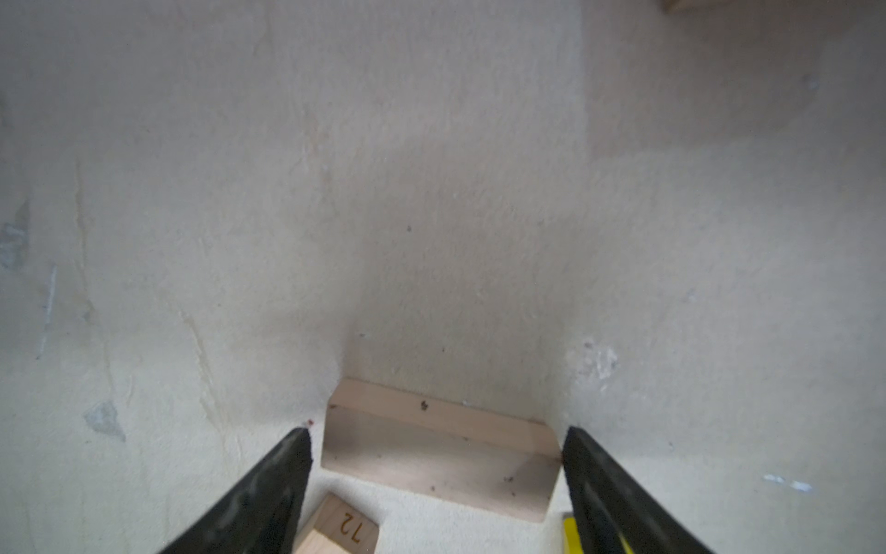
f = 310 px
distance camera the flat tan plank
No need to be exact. 10 centimeters
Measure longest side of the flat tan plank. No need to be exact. 7 centimeters
